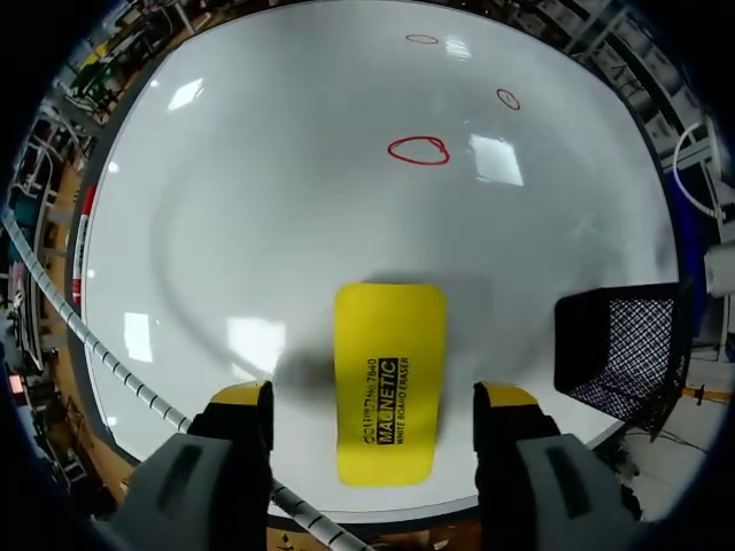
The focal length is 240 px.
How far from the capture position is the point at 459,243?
13.3cm

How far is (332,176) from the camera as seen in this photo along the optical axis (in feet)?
0.434

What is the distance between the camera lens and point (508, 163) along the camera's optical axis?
0.458 ft

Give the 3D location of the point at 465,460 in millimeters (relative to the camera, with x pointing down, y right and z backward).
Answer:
(123, 63, -123)

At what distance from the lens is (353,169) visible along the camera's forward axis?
133mm

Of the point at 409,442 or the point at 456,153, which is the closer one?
the point at 409,442

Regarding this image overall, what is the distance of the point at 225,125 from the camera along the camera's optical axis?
13.2 centimetres

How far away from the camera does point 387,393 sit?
0.100 meters

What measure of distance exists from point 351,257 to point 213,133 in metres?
0.152

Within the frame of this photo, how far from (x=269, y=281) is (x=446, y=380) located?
115 mm

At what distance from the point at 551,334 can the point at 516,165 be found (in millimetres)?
123

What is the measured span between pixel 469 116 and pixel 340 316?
0.551ft

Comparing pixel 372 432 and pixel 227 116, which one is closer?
pixel 372 432

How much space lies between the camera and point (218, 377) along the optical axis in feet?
0.396

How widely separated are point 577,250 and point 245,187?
243 millimetres

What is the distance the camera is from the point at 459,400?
0.127m

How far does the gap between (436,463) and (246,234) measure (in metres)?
0.188

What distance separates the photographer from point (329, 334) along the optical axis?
126mm

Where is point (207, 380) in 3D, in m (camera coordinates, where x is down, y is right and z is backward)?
(0.064, -0.107, -0.120)

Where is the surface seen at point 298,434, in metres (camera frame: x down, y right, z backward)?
(0.093, -0.046, -0.121)

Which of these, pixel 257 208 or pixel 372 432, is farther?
pixel 257 208
